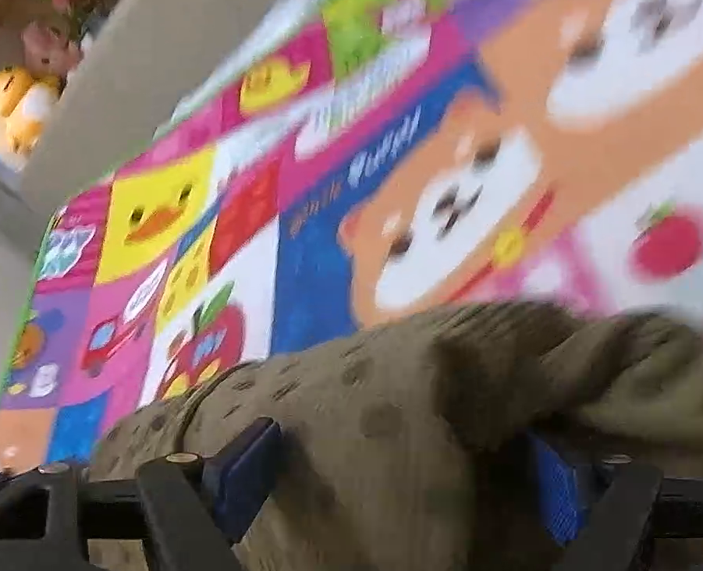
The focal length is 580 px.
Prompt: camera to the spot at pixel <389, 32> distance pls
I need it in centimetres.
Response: Close to 77.4 cm.

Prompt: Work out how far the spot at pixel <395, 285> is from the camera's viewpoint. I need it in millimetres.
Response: The camera is 287 mm from the spot at pixel <395, 285>.

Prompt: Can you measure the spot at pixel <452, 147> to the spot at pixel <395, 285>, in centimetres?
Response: My estimate is 9.2 cm.

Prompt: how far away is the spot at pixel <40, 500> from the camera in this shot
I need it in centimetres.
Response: Roughly 7.7 cm.

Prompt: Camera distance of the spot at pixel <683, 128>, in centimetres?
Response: About 19.8 cm.

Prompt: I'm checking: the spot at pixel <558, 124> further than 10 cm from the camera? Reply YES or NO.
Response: YES.

